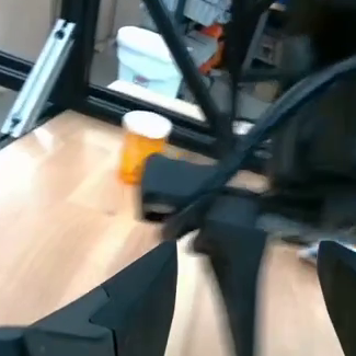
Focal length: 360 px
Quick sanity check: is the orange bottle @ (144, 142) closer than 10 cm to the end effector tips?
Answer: No.
